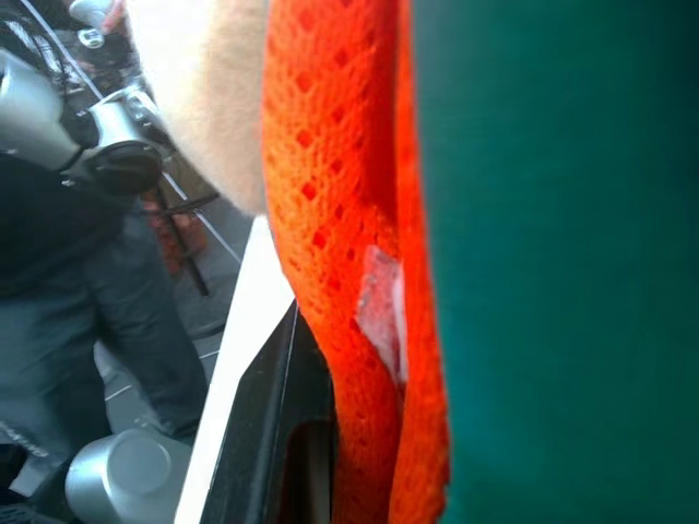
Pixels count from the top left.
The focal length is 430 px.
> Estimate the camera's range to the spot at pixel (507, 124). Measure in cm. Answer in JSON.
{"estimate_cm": 4.4}
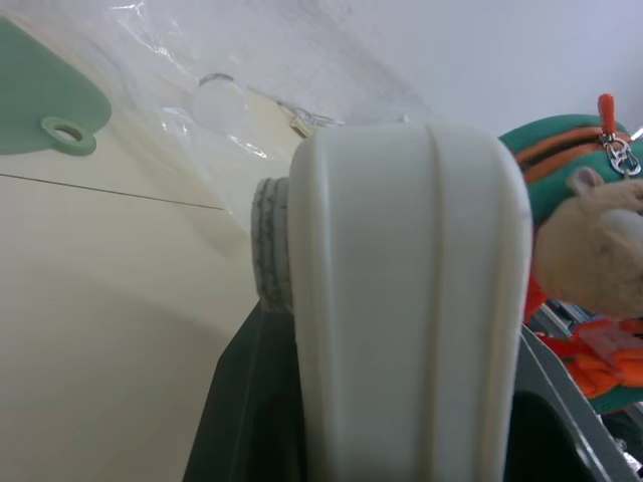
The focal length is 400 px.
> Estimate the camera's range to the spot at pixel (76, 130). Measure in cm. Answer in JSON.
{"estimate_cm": 22.9}
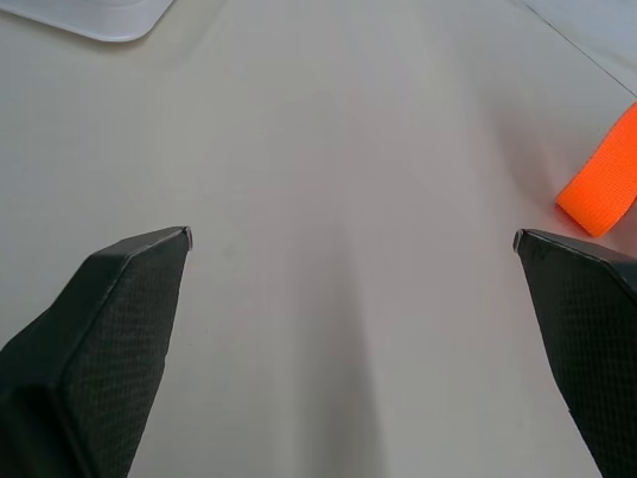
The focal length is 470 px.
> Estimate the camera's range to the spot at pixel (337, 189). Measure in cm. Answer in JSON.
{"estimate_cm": 18.7}
